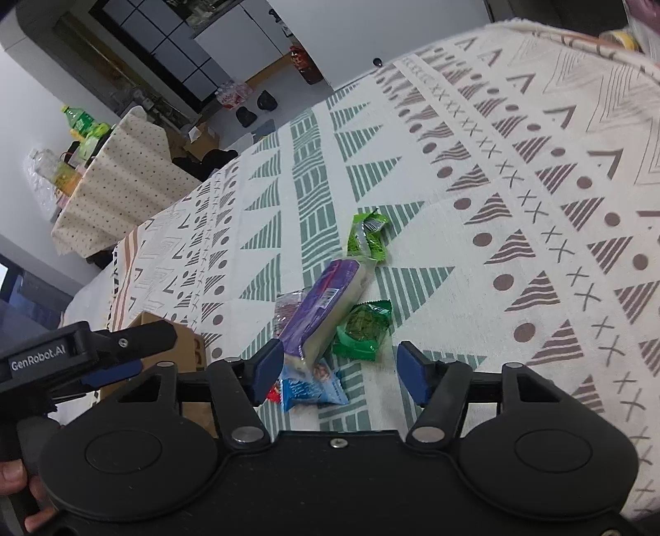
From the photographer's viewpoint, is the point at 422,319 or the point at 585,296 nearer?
the point at 585,296

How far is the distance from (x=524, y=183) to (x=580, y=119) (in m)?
0.121

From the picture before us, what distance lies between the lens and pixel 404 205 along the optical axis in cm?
31.2

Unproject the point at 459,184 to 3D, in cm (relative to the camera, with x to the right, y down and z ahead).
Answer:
(12.2, -8.8, 28.6)

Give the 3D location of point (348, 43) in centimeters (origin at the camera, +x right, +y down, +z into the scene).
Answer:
(4.8, -105.0, 113.6)

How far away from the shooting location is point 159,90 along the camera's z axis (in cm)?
242.6

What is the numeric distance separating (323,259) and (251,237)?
0.483ft

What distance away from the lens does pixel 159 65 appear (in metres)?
2.214

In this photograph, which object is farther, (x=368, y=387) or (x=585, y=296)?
(x=368, y=387)

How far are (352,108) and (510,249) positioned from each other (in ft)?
1.163

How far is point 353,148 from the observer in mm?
402

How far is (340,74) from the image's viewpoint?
1274 mm

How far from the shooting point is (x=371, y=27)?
42.26 inches

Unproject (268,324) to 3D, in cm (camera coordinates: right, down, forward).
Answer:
(-7.7, 5.9, 33.4)

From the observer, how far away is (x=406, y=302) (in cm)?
26.1

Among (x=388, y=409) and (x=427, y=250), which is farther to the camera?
(x=427, y=250)

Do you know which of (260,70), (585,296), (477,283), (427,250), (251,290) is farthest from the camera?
(260,70)

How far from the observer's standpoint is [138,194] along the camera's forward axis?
0.798m

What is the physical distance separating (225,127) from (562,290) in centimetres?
241.8

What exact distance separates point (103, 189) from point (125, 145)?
15.4 centimetres

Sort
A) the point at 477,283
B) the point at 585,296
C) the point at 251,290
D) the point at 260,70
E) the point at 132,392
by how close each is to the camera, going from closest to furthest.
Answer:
the point at 132,392 < the point at 585,296 < the point at 477,283 < the point at 251,290 < the point at 260,70

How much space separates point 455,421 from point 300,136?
1.725 feet

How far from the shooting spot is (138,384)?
0.072 m
